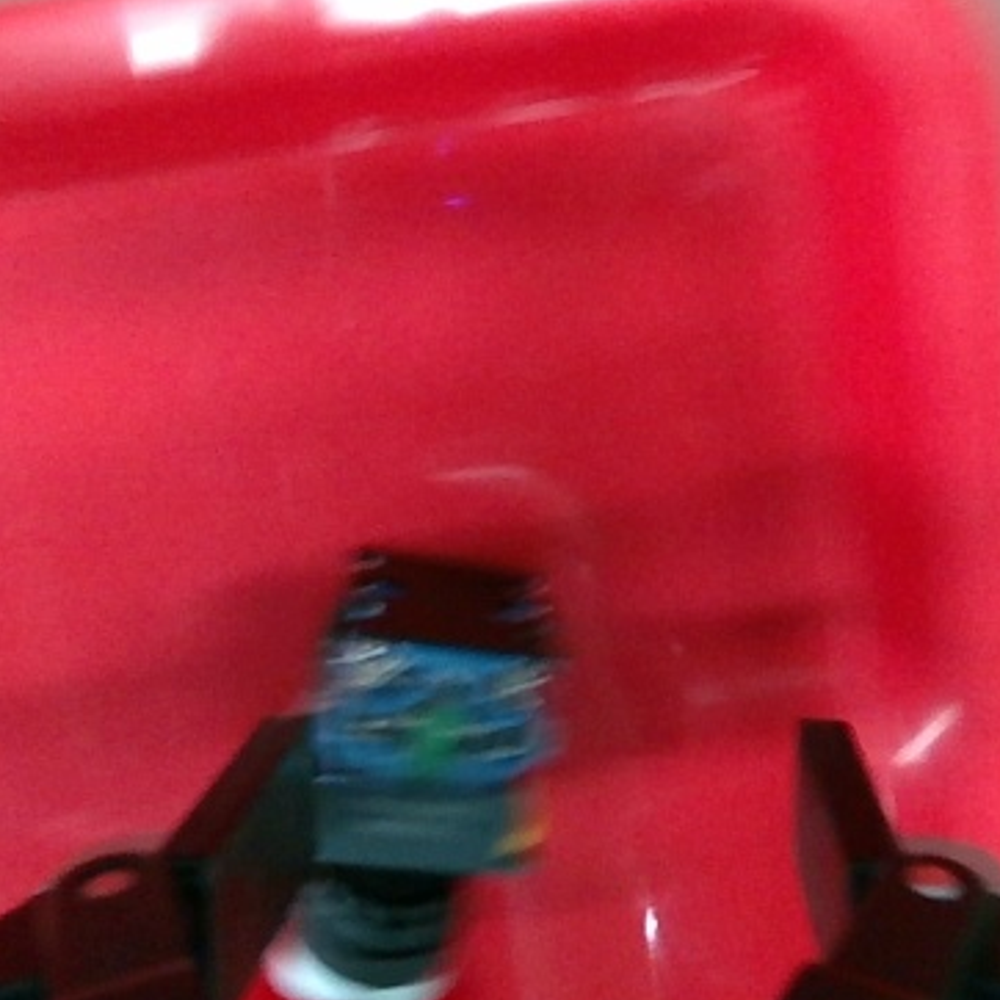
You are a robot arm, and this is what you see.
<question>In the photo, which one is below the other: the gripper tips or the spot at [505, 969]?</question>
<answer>The spot at [505, 969].</answer>
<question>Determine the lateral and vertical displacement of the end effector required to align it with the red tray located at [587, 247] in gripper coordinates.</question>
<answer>0.5 cm right, 7.9 cm up.</answer>
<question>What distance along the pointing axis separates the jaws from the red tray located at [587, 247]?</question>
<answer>1.1 cm forward.</answer>
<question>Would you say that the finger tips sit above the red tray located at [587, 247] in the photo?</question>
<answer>No.</answer>
